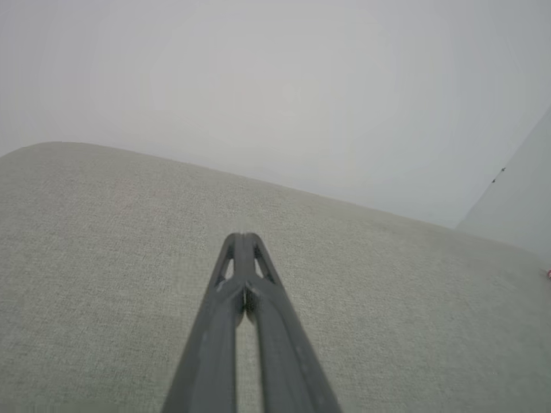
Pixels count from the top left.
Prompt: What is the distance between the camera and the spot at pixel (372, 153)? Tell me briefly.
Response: 694 millimetres from the camera.

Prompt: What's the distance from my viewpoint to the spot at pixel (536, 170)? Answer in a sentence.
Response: Its depth is about 753 millimetres.

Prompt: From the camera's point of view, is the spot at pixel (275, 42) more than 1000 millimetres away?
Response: No.

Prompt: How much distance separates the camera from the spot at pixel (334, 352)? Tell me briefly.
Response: Maybe 236 millimetres.

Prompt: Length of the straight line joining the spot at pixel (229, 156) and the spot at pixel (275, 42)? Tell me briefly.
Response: roughly 251 millimetres

